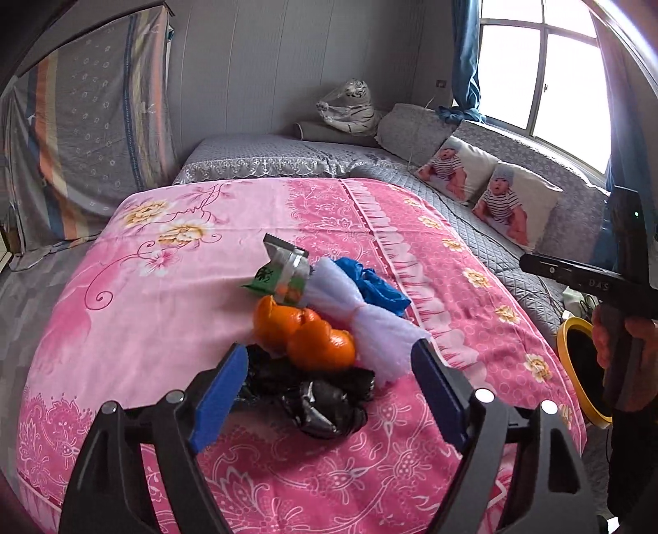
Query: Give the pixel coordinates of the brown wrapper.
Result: This image doesn't seem to have a brown wrapper in it.
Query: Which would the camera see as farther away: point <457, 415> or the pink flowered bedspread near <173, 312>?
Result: Between point <457, 415> and the pink flowered bedspread near <173, 312>, the one lying at greater depth is the pink flowered bedspread near <173, 312>.
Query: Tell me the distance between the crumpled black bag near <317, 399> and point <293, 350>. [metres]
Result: A straight line from the crumpled black bag near <317, 399> to point <293, 350> would be 0.048 m long.
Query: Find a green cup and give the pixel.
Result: I don't see a green cup.
